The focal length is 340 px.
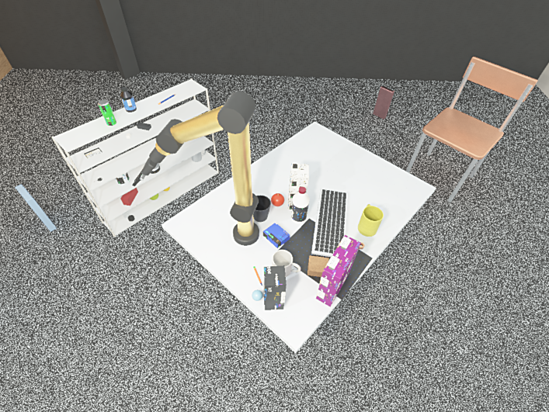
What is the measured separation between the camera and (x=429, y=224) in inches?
94.83

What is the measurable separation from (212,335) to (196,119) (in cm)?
128.8

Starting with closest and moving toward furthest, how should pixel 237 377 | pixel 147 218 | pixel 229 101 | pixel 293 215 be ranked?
1. pixel 229 101
2. pixel 293 215
3. pixel 237 377
4. pixel 147 218

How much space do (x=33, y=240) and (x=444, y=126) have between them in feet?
9.520

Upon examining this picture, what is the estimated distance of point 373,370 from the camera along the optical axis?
1766 millimetres

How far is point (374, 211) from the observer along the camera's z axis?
139.9 cm

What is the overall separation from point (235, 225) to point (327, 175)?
0.535m

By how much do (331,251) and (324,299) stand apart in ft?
0.716

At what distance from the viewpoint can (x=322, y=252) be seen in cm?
133.5

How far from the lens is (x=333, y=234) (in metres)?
1.389

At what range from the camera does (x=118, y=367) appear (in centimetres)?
175.1

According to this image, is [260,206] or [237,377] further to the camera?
[237,377]

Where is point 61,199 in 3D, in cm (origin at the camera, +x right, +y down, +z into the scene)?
(-153.4, -4.5, 247.3)

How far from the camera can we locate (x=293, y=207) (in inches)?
54.64

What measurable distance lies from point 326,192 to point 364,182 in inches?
8.31

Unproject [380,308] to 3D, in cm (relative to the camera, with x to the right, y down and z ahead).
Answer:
(62.9, 60.6, 198.9)

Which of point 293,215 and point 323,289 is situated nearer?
point 323,289

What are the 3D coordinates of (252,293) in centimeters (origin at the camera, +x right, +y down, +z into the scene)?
(-7.6, 30.9, 119.5)

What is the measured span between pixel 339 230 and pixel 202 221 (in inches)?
22.78

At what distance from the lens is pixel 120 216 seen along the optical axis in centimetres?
237.5

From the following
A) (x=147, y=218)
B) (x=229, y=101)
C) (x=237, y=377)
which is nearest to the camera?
(x=229, y=101)

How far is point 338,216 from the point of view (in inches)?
57.12

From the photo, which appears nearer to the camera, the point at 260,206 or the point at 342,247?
the point at 342,247
